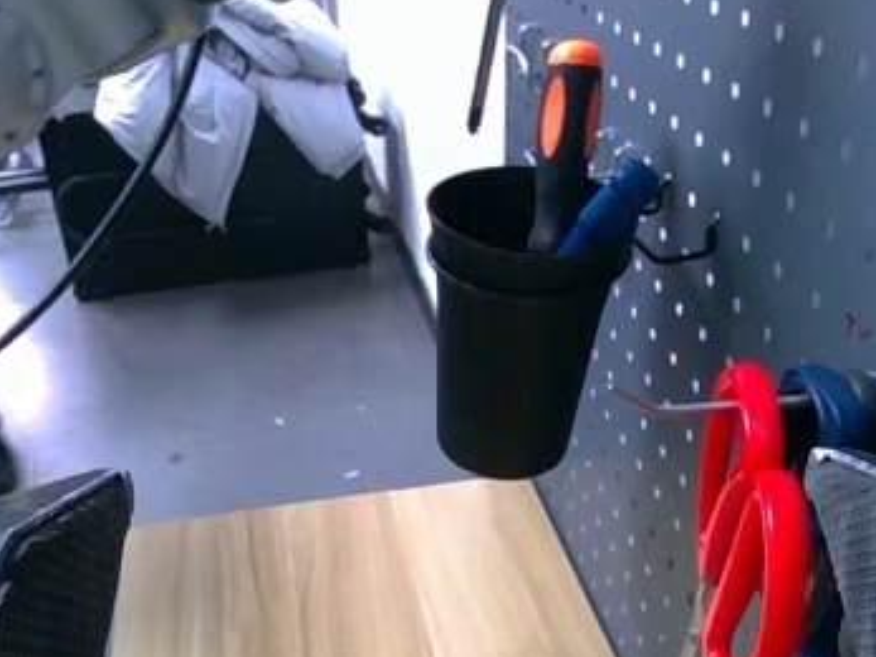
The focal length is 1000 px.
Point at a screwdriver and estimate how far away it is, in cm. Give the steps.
Pixel: (574, 102)
Edge pixels: (551, 251), (581, 41)
Size in the image = √((581 - 551)² + (251 - 41)²) = 212 px
Actual size ≈ 7.7 cm
Distance = focal length · actual size / size in the image = 1000 · 7.7 / 212 = 36.3 cm
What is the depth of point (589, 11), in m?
0.47
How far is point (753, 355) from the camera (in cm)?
35.6
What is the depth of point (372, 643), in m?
0.59
